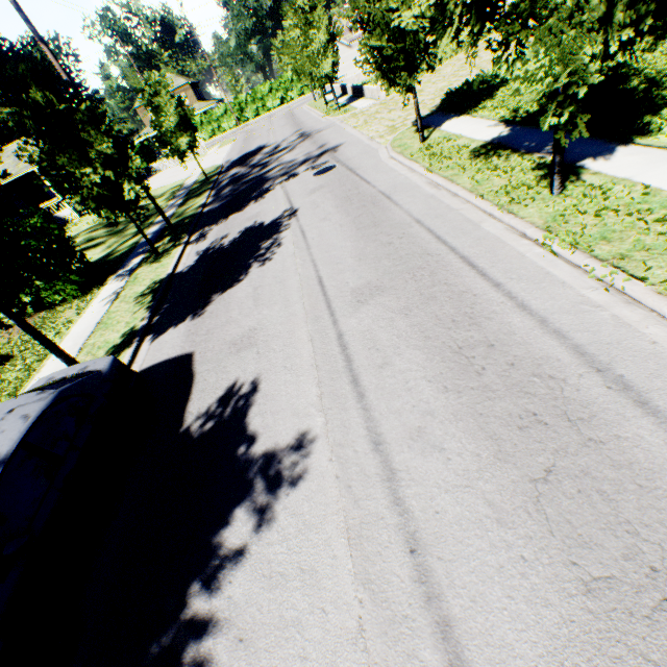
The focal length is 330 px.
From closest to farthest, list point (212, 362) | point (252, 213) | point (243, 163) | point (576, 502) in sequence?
point (576, 502) → point (212, 362) → point (252, 213) → point (243, 163)

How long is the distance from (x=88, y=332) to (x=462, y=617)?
11.4 metres

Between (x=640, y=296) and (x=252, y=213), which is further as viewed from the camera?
(x=252, y=213)

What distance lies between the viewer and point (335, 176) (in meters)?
13.3

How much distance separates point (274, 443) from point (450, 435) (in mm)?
2360

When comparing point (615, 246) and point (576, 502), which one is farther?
point (615, 246)

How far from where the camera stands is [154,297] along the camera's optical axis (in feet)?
33.5

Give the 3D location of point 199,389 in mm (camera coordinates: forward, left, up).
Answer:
(6211, 2494, -1038)

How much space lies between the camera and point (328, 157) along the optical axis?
15.9 m

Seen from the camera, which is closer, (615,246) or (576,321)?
(576,321)

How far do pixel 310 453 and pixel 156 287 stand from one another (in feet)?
29.5

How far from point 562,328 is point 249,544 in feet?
15.5

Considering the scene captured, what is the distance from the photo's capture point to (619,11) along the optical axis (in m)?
4.20

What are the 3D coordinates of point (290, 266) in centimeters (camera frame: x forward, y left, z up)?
(870, 113, 175)

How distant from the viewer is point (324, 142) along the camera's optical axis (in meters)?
19.1

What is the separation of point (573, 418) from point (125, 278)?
14.3 m

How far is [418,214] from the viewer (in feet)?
27.4

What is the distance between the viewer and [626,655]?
7.54ft

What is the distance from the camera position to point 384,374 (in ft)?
16.1

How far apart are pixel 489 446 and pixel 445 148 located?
10210mm

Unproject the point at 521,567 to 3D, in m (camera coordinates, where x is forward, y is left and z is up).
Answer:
(2.82, -1.59, -1.98)

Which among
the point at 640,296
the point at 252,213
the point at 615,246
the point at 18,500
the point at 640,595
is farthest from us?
the point at 252,213

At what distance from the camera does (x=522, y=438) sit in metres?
3.58
